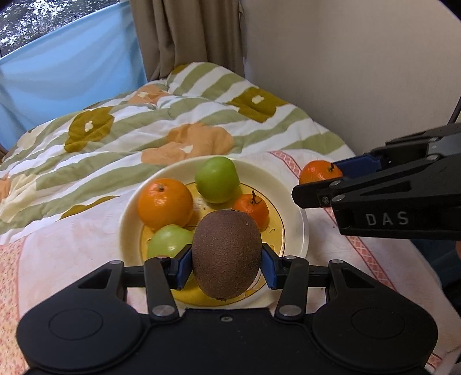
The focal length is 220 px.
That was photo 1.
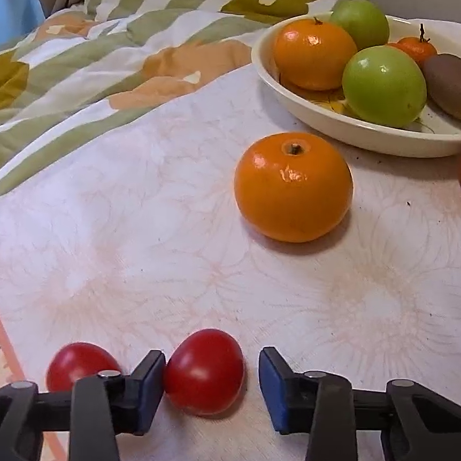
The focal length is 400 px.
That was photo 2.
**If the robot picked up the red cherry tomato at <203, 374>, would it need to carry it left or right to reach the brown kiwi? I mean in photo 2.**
right

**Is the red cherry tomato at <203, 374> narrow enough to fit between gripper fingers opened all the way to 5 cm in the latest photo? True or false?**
true

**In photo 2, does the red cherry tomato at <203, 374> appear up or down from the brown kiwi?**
down

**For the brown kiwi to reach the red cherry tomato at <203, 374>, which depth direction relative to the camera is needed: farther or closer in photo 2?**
closer

